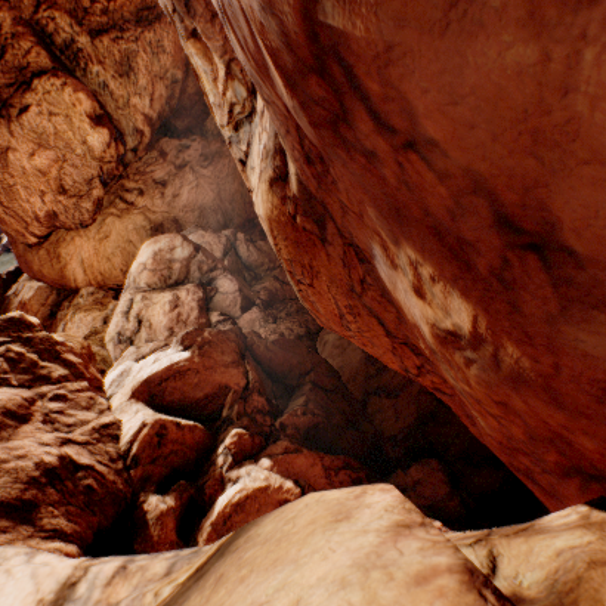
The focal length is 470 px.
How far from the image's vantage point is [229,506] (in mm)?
17184

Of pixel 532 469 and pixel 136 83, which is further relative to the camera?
pixel 136 83

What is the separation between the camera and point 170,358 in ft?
68.4

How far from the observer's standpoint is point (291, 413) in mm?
21143

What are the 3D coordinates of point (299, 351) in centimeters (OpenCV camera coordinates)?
(-25, 263, 2564)

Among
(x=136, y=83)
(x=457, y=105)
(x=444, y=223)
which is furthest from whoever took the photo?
(x=136, y=83)

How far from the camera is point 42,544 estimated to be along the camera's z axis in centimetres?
1389

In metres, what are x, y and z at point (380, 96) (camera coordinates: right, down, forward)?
(0.69, -1.85, 4.33)

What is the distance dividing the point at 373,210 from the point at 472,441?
59.4ft

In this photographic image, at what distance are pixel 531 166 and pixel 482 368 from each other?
3.60 metres

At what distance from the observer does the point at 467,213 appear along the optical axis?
496 cm

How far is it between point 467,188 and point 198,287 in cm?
2936

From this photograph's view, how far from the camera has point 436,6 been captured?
324cm

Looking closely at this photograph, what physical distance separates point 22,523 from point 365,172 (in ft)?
50.1

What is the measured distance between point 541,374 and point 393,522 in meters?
3.05

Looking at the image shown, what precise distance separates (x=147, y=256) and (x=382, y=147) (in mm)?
29949

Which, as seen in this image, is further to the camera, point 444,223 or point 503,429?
point 503,429

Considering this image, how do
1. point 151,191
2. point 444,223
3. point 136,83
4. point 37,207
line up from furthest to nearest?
point 151,191, point 37,207, point 136,83, point 444,223

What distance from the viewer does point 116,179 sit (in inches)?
1428

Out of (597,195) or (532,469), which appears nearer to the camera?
(597,195)

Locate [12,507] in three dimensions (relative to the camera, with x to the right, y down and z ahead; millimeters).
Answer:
(-9256, 6523, 14450)

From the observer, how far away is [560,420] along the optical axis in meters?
5.76

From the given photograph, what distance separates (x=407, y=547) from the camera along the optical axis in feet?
9.17
